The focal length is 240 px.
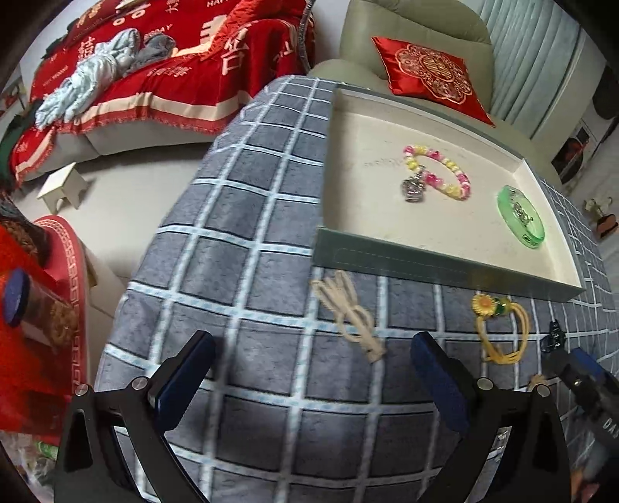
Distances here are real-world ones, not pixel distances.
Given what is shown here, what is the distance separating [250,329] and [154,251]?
0.079 m

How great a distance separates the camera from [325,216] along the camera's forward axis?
150mm

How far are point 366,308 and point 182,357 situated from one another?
9.6 centimetres

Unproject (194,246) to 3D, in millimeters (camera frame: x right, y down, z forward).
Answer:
(-70, -11, 130)

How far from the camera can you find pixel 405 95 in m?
0.567

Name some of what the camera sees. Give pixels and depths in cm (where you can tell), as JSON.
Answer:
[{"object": "beige hair clip", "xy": [350, 313], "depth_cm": 12.5}, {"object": "shallow grey-green tray", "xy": [445, 267], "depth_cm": 11.8}, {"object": "green bangle", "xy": [520, 221]}, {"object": "red-covered sofa", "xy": [163, 66]}, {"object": "pink-and-yellow bead bracelet", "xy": [437, 170]}, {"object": "flower", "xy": [499, 329], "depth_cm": 12.8}]

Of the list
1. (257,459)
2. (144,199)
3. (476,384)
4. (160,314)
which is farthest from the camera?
(144,199)

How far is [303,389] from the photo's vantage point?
105 millimetres

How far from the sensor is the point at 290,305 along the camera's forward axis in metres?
0.125

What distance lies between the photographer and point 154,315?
0.108 meters

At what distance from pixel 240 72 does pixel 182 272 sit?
709 mm

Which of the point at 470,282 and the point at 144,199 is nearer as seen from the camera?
the point at 470,282

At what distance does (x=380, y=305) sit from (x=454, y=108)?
2.645ft

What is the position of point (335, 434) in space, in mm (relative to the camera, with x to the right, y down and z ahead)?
(11, 82, 95)

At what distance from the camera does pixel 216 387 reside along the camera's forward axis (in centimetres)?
10.1

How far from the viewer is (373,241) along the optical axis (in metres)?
0.107

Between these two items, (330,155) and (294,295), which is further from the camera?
(330,155)

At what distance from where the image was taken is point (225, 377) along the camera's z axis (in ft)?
0.341
